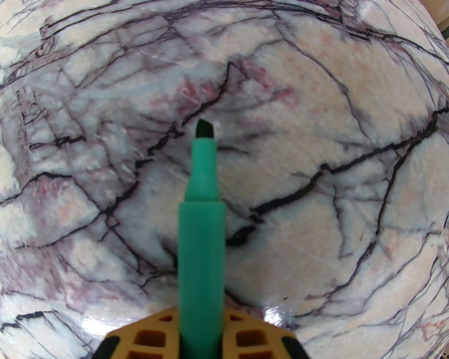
Which way is the green pen at (201, 245) from the fingertips, left or right, and how far?
left by 0.2 centimeters

What's the distance from my viewpoint to the green pen at (201, 245)?
about 6.2 centimeters

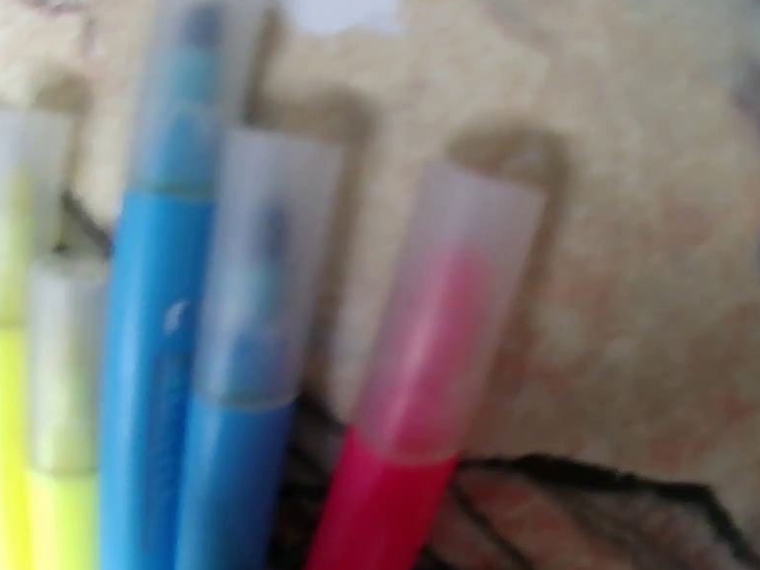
Which way is the slim pink plastic marker at (388, 503) from the fingertips, left or right, and how far?
right by 0.2 centimeters

What's the distance from my viewpoint to the slim pink plastic marker at (388, 503)?
about 8.0 centimeters

